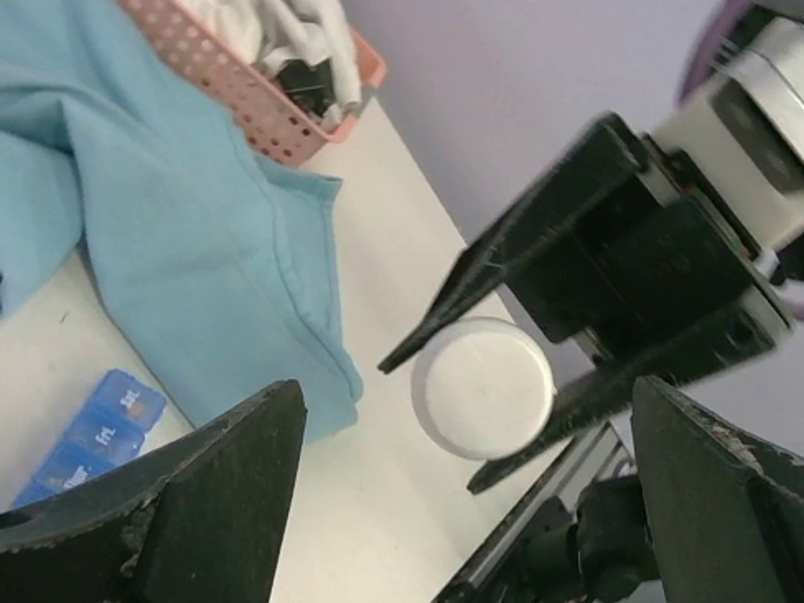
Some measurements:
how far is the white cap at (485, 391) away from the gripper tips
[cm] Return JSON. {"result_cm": 5.7}
